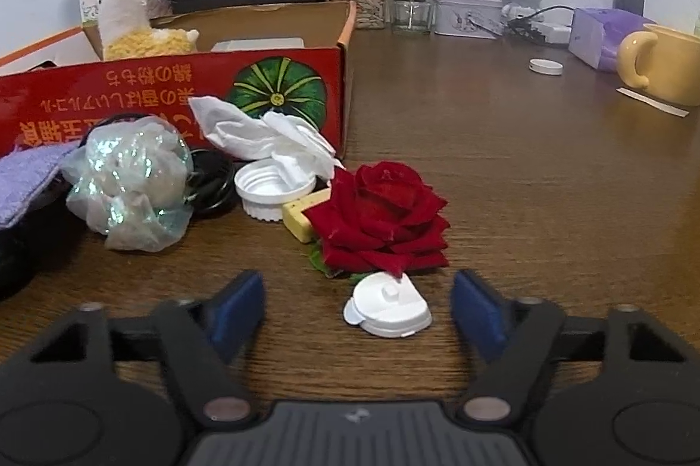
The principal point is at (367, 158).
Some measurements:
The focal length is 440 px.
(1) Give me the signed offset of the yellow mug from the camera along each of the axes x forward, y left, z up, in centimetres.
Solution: (40.1, -33.8, 12.7)
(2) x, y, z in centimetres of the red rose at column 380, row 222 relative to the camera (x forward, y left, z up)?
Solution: (17.0, -0.8, -1.8)
